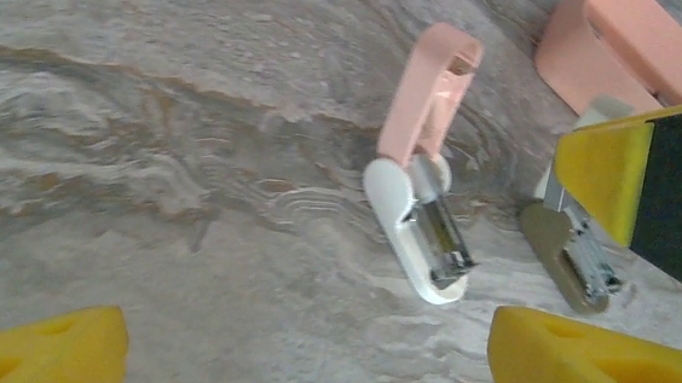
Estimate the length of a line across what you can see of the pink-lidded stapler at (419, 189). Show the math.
True size ≈ 10.4 cm
Opposite edges: (416, 291), (426, 30)
Size in pixels = √((426 − 416)² + (291 − 30)²) = 261 px
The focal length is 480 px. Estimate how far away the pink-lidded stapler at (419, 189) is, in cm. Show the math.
Distance from the camera = focal length × true size / size in pixels = 480 × 10.4 / 261 = 19.1 cm
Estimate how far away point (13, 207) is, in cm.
14.2
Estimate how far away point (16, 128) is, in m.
0.152
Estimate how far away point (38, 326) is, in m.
0.080
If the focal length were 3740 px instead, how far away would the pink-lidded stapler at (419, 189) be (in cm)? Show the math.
Distance from the camera = focal length × true size / size in pixels = 3740 × 10.4 / 261 = 149.0 cm
